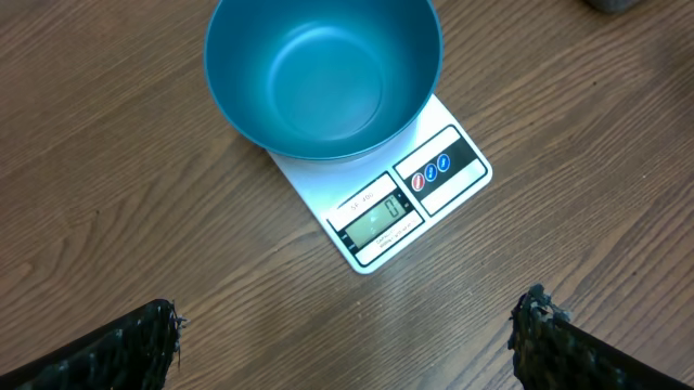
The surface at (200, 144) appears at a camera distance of 343 millimeters.
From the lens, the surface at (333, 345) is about 303 millimeters away.
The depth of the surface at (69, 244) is 327 millimeters.
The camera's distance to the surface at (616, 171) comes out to 325 millimeters.
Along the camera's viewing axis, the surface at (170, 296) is 315 millimeters out.
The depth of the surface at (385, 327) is 305 millimeters.
